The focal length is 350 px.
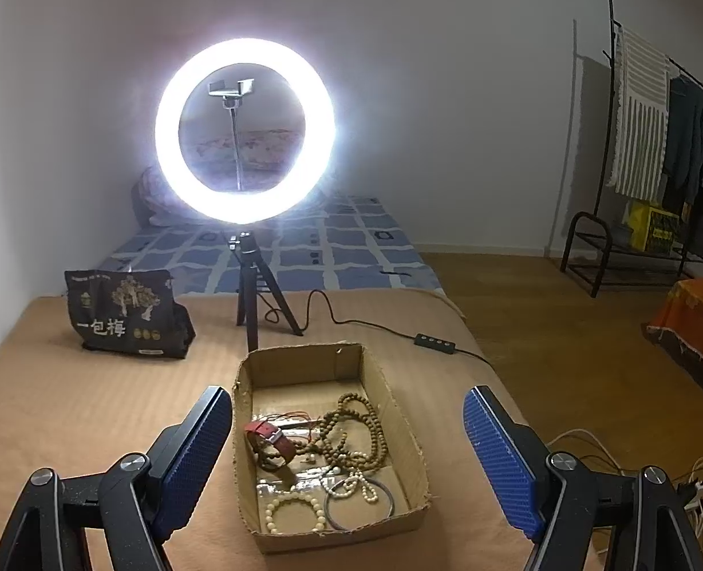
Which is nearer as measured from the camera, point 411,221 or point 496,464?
point 496,464

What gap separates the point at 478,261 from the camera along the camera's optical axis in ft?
6.038

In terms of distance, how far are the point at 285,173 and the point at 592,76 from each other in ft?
7.142

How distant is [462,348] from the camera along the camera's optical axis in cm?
57.5

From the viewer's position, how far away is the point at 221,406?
0.340ft

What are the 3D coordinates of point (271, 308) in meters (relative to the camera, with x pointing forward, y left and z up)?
(0.665, 0.154, -0.044)

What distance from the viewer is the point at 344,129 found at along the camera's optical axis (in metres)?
1.555

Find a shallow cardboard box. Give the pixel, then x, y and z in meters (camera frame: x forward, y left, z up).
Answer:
(415, 458), at (0.313, -0.063, -0.170)

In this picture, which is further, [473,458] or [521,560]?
[473,458]

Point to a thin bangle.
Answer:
(358, 504)

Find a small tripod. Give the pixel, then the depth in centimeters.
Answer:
(252,309), 51.0 centimeters

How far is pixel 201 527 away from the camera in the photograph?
0.267 m

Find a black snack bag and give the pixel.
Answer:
[123, 316]

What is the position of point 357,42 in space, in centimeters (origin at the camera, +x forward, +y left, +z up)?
(135.6, -3.1, 113.1)

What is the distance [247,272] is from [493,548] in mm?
476

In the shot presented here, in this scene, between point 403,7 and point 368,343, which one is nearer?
point 368,343

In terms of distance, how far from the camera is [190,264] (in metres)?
0.870

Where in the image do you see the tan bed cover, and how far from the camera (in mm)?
(68, 419), 352 mm

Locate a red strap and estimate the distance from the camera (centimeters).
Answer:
[272, 439], 32.1 centimeters

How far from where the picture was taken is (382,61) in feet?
4.632

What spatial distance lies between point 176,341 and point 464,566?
0.492m

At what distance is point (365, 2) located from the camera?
125.5cm

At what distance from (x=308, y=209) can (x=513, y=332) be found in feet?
2.964
